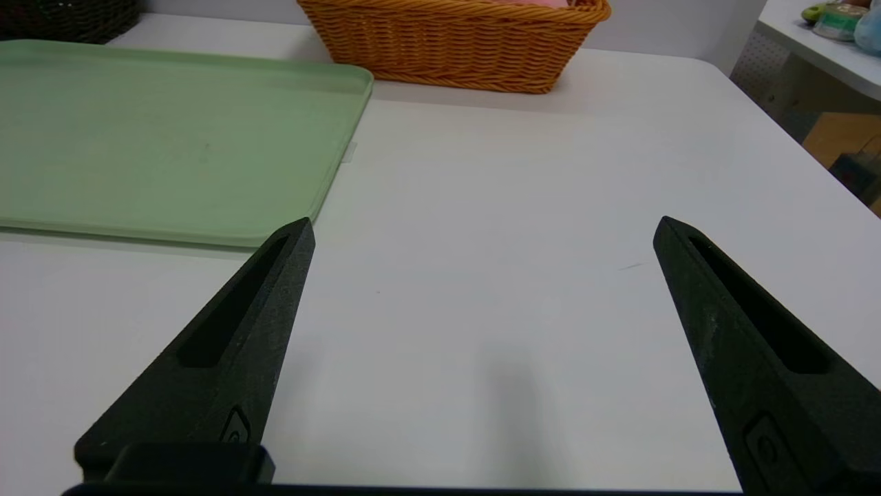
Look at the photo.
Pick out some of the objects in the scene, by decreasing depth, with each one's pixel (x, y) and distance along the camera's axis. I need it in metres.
1. brown wicker basket: [476, 44], 0.406 m
2. green tray: [227, 151], 0.332 m

